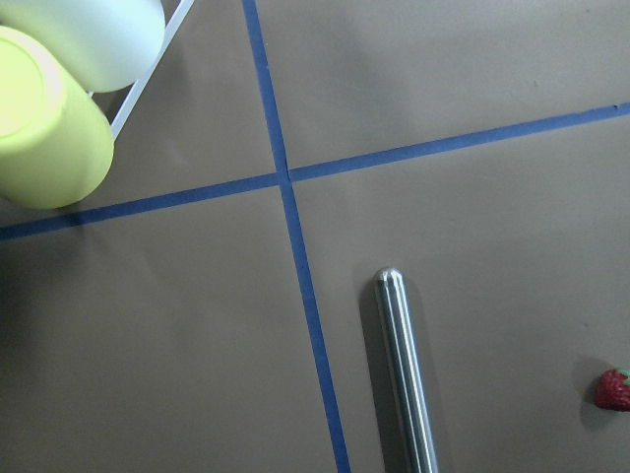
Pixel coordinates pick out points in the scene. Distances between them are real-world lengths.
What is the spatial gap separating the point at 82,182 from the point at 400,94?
231mm

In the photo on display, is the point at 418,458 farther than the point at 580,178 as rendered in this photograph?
No

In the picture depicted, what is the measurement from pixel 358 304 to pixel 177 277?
0.453 ft

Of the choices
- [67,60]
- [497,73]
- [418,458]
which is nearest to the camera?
[67,60]

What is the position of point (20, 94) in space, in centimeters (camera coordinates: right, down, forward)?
(-12.5, -6.1, 19.3)

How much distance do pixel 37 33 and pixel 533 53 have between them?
334 millimetres

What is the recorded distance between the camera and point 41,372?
1.112 feet

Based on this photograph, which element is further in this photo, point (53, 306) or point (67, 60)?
point (53, 306)

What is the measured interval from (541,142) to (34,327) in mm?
409

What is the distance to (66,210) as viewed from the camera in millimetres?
341

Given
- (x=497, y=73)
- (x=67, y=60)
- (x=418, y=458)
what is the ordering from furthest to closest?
(x=497, y=73), (x=418, y=458), (x=67, y=60)

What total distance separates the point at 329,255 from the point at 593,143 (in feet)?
0.73

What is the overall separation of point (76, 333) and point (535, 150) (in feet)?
1.23

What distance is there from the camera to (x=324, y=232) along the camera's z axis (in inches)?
13.71

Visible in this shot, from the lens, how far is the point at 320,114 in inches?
13.72

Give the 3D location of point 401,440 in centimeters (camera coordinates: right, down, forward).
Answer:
(6.5, 15.4, 34.9)

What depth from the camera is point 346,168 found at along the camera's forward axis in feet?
1.15

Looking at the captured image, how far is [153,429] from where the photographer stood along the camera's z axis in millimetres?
342

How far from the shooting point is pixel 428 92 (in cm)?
35.2

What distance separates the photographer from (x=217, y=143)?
34.6cm

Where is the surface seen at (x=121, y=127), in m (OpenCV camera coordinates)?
(-0.145, -0.084, 0.343)

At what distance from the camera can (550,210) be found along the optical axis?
355 mm

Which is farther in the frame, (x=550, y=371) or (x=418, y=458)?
(x=550, y=371)
